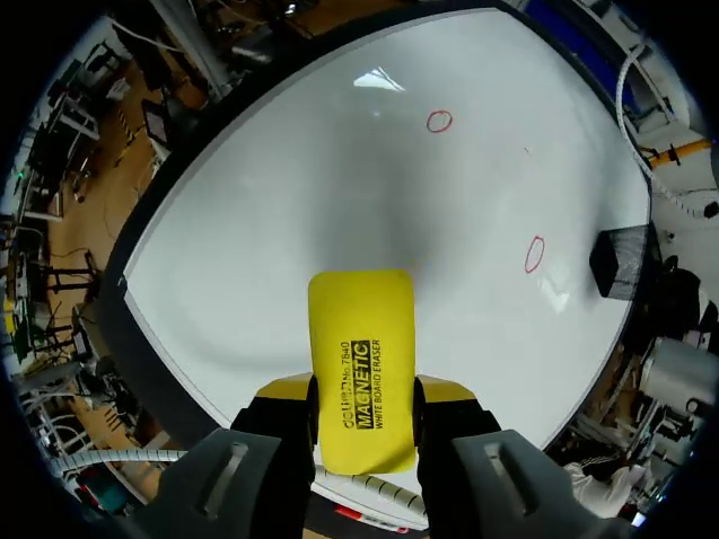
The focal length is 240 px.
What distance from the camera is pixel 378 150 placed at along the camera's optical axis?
19.2 centimetres

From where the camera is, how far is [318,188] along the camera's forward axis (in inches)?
7.50

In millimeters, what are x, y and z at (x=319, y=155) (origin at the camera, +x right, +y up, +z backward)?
(-35, 101, -191)

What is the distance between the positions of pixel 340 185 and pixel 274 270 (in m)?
0.089

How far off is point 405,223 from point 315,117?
134mm

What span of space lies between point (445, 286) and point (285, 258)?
136mm

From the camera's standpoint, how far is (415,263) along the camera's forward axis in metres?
0.192

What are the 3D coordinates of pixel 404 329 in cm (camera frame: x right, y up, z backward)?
(1.8, -2.5, -9.4)

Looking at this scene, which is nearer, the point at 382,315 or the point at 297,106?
the point at 382,315

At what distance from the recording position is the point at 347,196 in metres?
0.191

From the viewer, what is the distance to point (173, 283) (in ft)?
0.610

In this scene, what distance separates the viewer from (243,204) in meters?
0.188

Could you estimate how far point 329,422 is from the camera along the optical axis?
87mm

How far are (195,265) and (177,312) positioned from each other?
0.055 m

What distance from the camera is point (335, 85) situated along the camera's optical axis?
0.192 m

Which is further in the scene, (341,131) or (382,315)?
(341,131)

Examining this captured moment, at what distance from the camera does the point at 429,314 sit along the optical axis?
0.192 meters

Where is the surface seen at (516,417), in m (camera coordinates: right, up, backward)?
(0.185, -0.175, -0.195)

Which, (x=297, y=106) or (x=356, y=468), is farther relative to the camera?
(x=297, y=106)

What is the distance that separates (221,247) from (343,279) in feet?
0.489

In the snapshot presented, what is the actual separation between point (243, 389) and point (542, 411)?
353 mm
